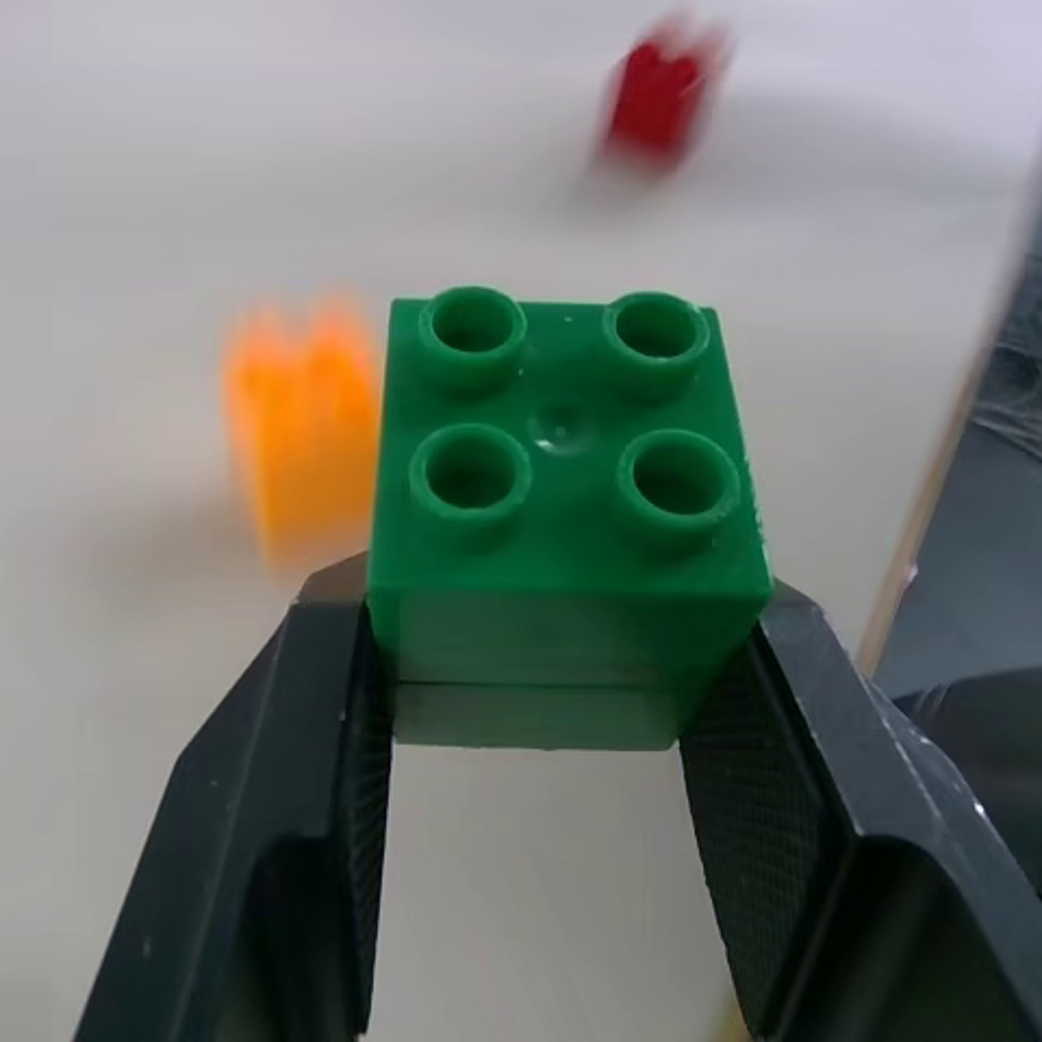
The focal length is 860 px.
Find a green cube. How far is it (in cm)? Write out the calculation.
Position in the image: (567, 563)
Opposite edges: (376, 513), (758, 523)
Size in pixels = √((758 - 376)² + (523 - 513)²) = 382 px
True size ≈ 3.2 cm
Depth = focal length · true size / size in pixels = 860 · 3.2 / 382 = 7.2 cm
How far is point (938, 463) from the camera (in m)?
0.224
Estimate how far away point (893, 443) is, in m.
0.227
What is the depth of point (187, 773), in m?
0.064
